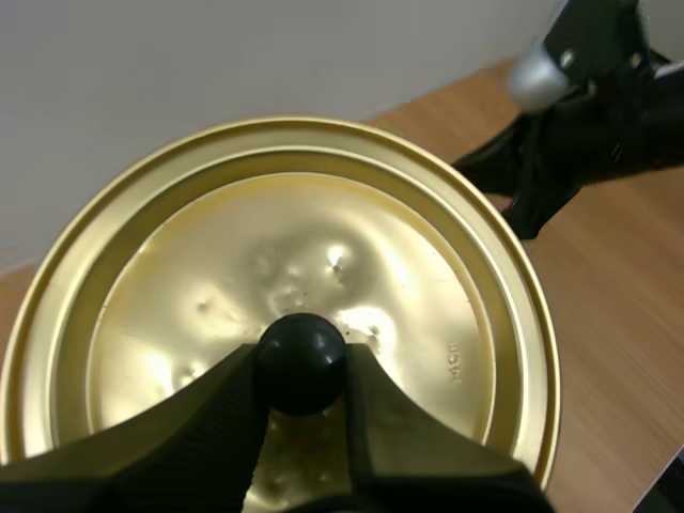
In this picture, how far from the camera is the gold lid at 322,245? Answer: approx. 15.2 cm
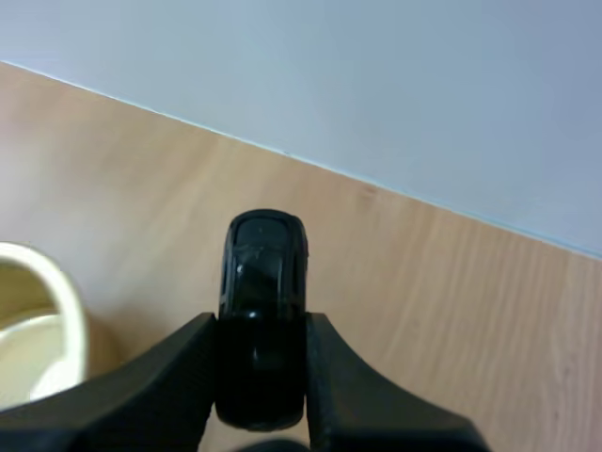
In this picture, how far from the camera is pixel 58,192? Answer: approx. 30.3 cm
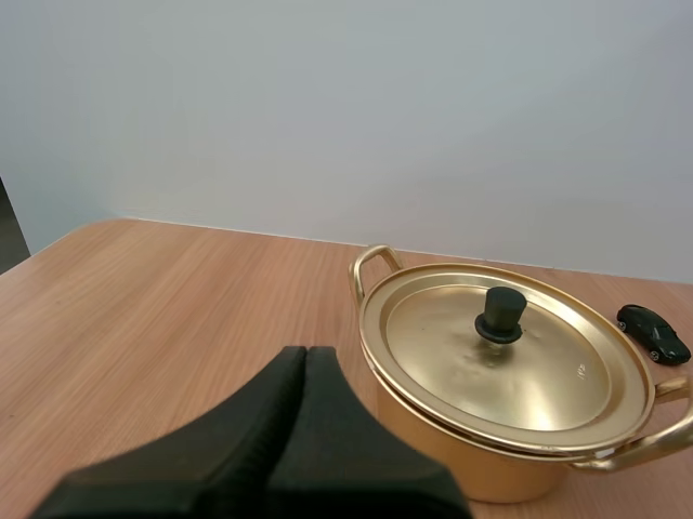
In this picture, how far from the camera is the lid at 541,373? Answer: approx. 23.2 cm
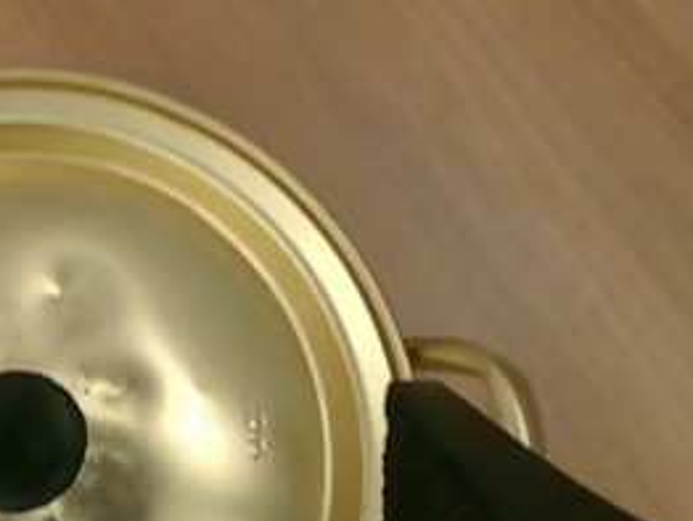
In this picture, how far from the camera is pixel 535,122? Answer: approx. 34.4 cm
